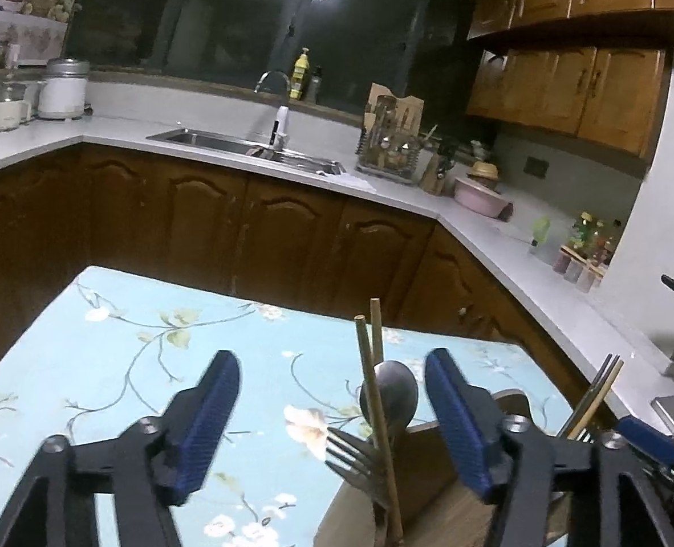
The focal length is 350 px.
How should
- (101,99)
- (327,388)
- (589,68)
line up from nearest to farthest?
1. (327,388)
2. (589,68)
3. (101,99)

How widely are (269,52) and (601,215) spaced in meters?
1.662

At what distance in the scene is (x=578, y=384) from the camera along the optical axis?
23.71 inches

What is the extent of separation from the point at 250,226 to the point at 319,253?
0.259m

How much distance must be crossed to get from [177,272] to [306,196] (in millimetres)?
550

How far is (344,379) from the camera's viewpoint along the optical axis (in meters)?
0.422

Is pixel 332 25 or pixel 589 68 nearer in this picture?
pixel 589 68

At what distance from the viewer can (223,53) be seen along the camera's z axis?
145.6cm

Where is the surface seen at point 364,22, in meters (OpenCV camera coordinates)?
(0.142, -1.240, 1.485)

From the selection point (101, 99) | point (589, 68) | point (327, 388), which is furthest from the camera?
point (101, 99)

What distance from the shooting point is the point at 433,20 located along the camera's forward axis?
4.986ft

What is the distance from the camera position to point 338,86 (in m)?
1.621

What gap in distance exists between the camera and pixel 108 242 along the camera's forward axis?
3.807ft

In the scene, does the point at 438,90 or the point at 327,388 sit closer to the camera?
the point at 327,388

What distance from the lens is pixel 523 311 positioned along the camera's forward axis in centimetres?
86.4

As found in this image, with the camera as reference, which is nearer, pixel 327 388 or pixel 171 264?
pixel 327 388

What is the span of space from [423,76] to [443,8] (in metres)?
0.430

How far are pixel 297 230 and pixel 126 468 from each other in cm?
118.9

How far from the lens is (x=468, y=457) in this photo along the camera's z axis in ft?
0.236

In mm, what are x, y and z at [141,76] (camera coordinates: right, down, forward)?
(-940, -938, 1373)

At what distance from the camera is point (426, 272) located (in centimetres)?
129.2

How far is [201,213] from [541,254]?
134.9 cm

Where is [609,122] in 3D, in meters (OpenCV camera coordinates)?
(0.911, -0.487, 0.874)
